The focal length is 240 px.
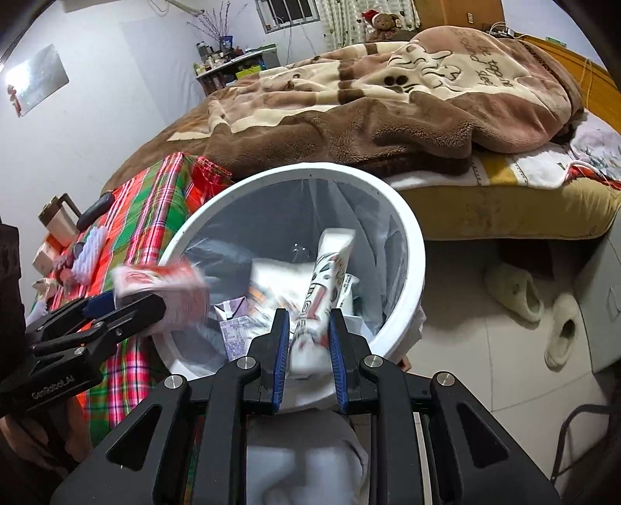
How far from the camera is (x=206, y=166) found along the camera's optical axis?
464mm

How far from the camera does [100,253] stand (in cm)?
29.0

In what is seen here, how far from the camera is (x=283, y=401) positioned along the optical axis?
0.112 metres

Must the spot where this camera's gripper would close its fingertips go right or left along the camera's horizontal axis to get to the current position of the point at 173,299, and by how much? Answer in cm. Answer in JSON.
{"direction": "left", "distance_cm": 9.3}

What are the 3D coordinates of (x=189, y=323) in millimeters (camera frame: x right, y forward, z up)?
(-89, 166, -51)

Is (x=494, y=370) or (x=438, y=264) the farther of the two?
(x=438, y=264)

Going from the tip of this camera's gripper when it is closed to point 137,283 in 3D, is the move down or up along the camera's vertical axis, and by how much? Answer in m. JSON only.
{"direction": "up", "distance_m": 0.019}

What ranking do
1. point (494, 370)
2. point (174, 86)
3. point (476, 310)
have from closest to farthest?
1. point (494, 370)
2. point (476, 310)
3. point (174, 86)

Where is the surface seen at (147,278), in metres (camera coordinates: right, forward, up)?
(-0.108, 0.139, -0.014)

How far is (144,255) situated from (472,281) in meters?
0.828

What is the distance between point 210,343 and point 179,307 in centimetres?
7.4

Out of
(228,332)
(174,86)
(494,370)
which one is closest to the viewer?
(228,332)

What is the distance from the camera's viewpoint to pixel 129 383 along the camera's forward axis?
14.4 cm

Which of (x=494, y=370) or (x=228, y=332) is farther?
(x=494, y=370)

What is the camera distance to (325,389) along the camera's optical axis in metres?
0.112

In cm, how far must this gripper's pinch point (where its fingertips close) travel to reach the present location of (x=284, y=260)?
17.0

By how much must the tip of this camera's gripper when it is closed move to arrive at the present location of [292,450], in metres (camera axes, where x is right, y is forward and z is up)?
(-0.010, 0.002, -0.103)

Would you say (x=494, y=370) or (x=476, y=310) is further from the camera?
(x=476, y=310)

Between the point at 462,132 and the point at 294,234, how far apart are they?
0.340 meters

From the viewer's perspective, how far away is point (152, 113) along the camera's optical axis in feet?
4.215

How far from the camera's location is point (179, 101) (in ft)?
5.018

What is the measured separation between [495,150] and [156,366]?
2.162 feet

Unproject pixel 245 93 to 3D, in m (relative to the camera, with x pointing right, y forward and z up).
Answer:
(-0.270, 0.891, 0.756)

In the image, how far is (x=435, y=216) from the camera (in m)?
0.429

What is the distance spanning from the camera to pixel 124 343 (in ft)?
0.558

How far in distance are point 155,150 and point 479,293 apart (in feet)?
3.669

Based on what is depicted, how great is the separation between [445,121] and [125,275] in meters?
0.499
